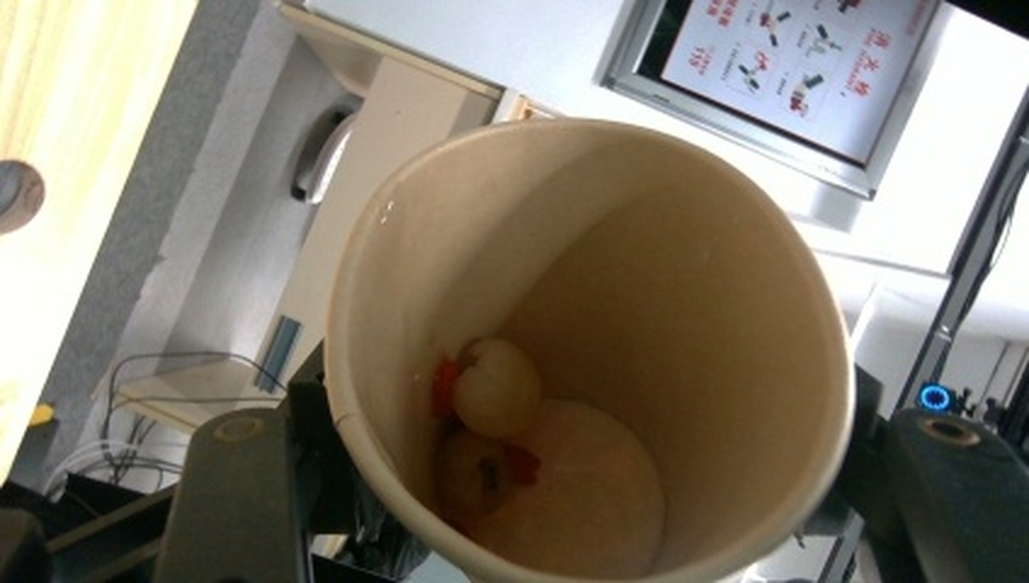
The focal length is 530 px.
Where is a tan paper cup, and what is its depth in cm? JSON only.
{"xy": [566, 236], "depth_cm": 12.4}
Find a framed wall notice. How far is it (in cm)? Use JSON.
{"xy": [794, 74], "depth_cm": 142.3}
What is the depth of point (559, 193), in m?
0.111
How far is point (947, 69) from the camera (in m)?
1.430
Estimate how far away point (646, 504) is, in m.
0.131
